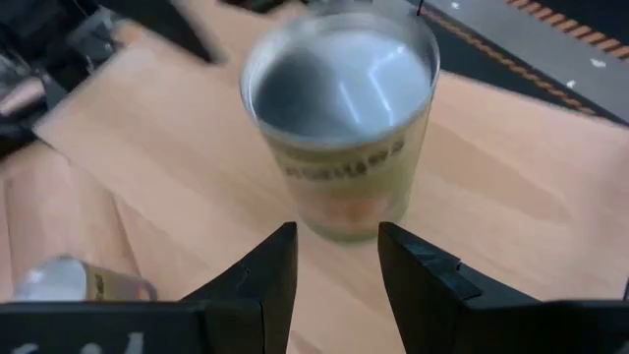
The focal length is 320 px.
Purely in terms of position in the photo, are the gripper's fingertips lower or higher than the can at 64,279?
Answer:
higher
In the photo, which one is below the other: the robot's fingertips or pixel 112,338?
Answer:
pixel 112,338
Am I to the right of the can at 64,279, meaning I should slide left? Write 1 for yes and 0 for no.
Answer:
1
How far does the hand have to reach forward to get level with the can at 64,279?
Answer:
11.5 cm
